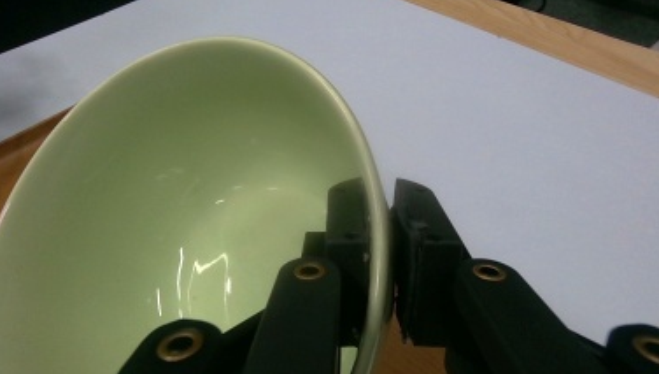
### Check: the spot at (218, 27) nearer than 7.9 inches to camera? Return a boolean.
False

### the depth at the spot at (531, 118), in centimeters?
28.7 centimeters or so.

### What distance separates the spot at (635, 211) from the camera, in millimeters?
Somewhere near 227 millimeters.

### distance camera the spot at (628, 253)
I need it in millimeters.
Around 211 millimeters.

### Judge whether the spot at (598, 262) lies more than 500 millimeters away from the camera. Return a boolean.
False

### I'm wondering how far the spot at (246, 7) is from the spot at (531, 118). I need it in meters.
About 0.343 meters apart.

